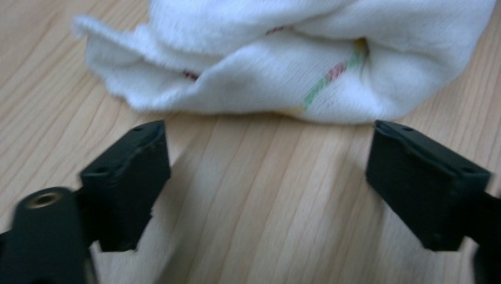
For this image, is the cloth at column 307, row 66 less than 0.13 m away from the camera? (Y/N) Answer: Y
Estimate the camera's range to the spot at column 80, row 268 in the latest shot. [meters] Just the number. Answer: 0.044
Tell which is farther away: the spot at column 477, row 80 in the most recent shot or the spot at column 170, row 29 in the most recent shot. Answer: spot at column 477, row 80 in the most recent shot
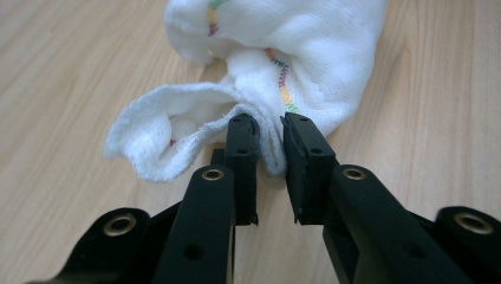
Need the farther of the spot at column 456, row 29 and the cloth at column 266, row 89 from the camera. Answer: spot at column 456, row 29
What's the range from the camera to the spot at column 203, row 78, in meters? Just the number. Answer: 0.185
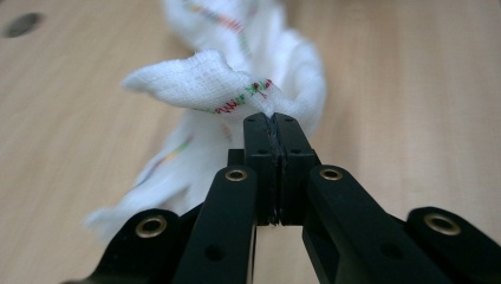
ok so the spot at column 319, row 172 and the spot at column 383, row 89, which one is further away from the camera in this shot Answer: spot at column 383, row 89
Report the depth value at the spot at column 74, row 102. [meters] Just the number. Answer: 0.257
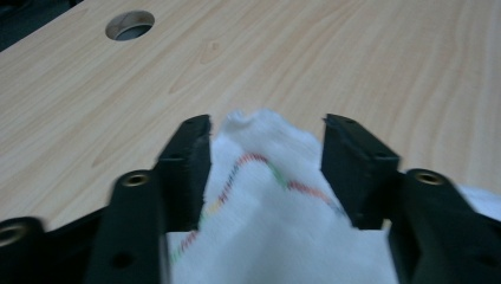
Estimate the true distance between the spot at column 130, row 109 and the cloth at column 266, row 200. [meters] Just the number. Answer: 0.127
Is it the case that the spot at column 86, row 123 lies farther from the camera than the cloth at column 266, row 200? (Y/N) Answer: Y
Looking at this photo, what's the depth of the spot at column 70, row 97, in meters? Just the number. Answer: 0.209
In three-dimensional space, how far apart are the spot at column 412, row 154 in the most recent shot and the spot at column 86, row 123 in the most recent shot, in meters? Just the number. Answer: 0.230
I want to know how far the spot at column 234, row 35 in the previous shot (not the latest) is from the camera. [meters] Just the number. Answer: 0.210
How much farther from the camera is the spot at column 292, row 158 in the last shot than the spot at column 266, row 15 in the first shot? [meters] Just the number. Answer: 0.080
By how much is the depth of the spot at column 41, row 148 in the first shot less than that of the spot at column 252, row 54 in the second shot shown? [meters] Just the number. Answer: 0.049
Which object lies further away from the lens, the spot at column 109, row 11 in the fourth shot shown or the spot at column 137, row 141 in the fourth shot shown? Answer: spot at column 109, row 11 in the fourth shot shown
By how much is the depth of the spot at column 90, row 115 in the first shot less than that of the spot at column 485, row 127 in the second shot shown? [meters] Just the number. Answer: 0.028
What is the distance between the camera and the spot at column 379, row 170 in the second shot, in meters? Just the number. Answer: 0.138
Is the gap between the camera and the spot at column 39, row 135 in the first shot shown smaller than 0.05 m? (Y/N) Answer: N
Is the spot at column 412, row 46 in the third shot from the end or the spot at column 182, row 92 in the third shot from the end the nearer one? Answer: spot at column 182, row 92 in the third shot from the end
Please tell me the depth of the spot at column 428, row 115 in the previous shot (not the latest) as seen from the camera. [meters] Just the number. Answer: 0.195
